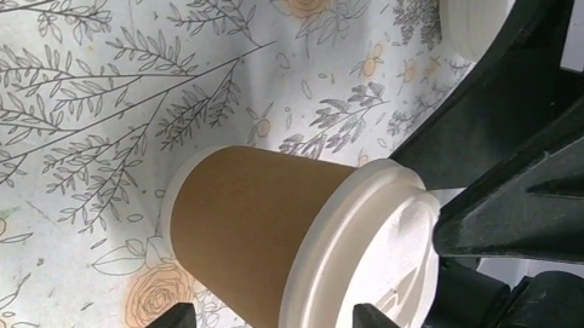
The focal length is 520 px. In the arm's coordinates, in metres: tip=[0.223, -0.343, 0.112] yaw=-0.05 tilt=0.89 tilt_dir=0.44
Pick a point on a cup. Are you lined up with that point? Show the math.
Cup: pixel (297, 232)
Where the gripper would land, going straight down: (94, 207)
Gap right in the image ~ 0.028 m
Gap up in the image ~ 0.007 m (as if seen from straight overhead; perspective puts the point's pixel below the landing spot)
Image right, in the arm's axes = (cos(yaw), sin(yaw)) = (cos(-0.05), sin(-0.05)) = (0.999, -0.050)
Image up, in the arm's axes = (-sin(yaw), cos(yaw)) = (0.050, 0.999)
Move = gap right * image right + gap up * image up = 0.028 * (0.999, -0.050) + 0.007 * (0.050, 0.999) = (0.028, 0.006) m
Goal = tip + move = (0.223, -0.343) + (0.028, 0.006) = (0.251, -0.337) m
Distance to move = sqrt(0.028**2 + 0.006**2) = 0.029 m
Lined up (within 0.02 m)? 0.029 >= 0.02, so no
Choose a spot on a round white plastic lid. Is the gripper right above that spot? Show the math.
Round white plastic lid: pixel (365, 259)
Where the gripper would land, going straight down: (94, 207)
Gap right in the image ~ 0.035 m
Gap up in the image ~ 0.003 m
Image right, in the arm's axes = (cos(yaw), sin(yaw)) = (cos(-0.05), sin(-0.05)) = (0.999, -0.050)
Image up, in the arm's axes = (-sin(yaw), cos(yaw)) = (0.050, 0.999)
Move = gap right * image right + gap up * image up = 0.035 * (0.999, -0.050) + 0.003 * (0.050, 0.999) = (0.035, 0.001) m
Goal = tip + move = (0.223, -0.343) + (0.035, 0.001) = (0.258, -0.342) m
Distance to move = sqrt(0.035**2 + 0.001**2) = 0.035 m
Lined up (within 0.02 m)? 0.035 >= 0.02, so no
